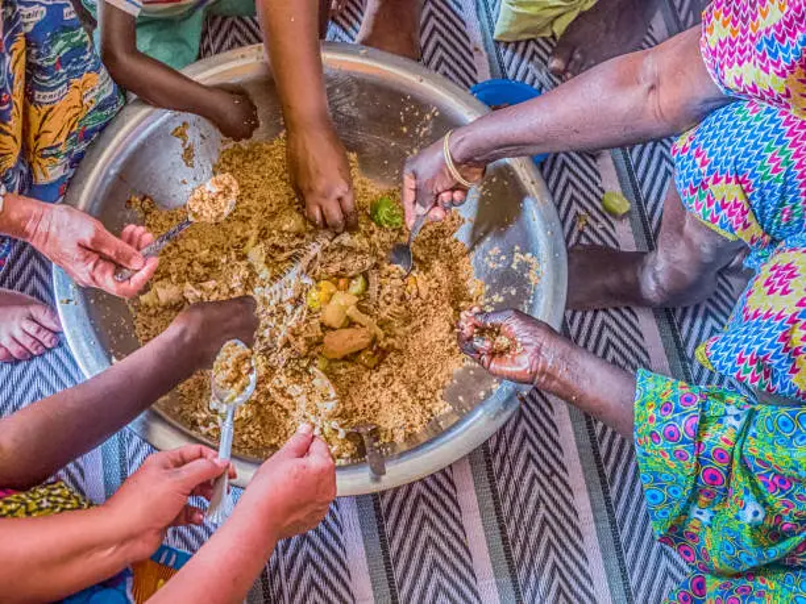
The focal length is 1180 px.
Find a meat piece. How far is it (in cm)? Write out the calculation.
Pixel: (345, 342)
Edges: (322, 350), (372, 334)
Apparent span = √((372 - 322)² + (350 - 334)²) = 52 px
Actual span ≈ 5.7 cm
Depth = focal length · actual span / apparent span = 1180 · 5.7 / 52 = 129.3 cm
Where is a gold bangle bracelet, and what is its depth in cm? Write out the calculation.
Pixel: (451, 162)
Edges: (445, 134), (465, 187)
Apparent span = √((465 - 445)² + (187 - 134)²) = 57 px
Actual span ≈ 6.0 cm
Depth = focal length · actual span / apparent span = 1180 · 6.0 / 57 = 124.2 cm
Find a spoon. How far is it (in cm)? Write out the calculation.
Pixel: (227, 436)
Edges: (216, 523), (240, 341)
Apparent span = √((240 - 216)² + (523 - 341)²) = 184 px
Actual span ≈ 18.6 cm
Depth = focal length · actual span / apparent span = 1180 · 18.6 / 184 = 119.3 cm
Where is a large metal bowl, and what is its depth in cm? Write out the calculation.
Pixel: (382, 151)
Edges: (74, 179), (564, 278)
Apparent span = √((564 - 74)² + (278 - 179)²) = 500 px
Actual span ≈ 55.6 cm
Depth = focal length · actual span / apparent span = 1180 · 55.6 / 500 = 131.2 cm
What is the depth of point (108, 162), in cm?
126.8
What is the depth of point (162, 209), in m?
1.340
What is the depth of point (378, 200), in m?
1.370
